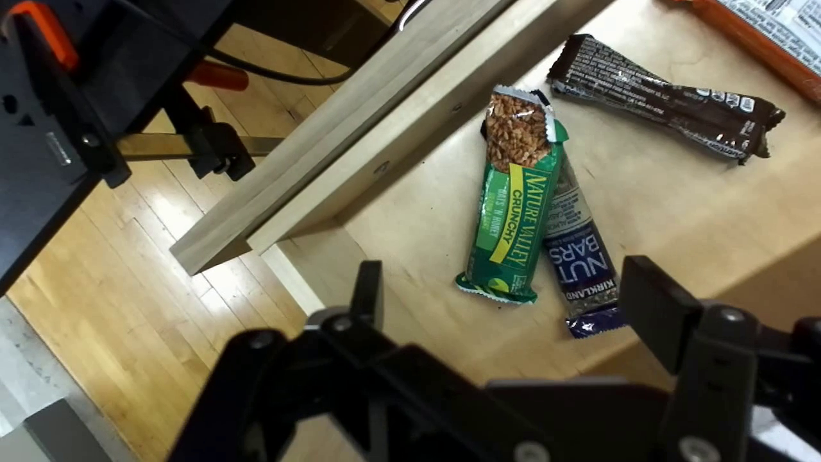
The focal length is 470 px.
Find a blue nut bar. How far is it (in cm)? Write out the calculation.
Pixel: (580, 257)
Edge pixels: (545, 254), (601, 237)
Apparent size = √((601 - 545)² + (254 - 237)²) = 59 px
True size ≈ 3.6 cm
Distance from the camera = focal length × true size / apparent size = 470 × 3.6 / 59 = 28.7 cm
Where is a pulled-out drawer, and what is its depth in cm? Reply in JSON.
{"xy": [410, 251], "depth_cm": 34.2}
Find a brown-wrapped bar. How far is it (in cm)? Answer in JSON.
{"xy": [667, 106], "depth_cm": 26.0}
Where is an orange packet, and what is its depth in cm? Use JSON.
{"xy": [757, 39], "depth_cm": 25.4}
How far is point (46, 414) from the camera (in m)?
1.353
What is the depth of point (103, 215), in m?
1.263
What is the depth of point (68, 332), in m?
1.368
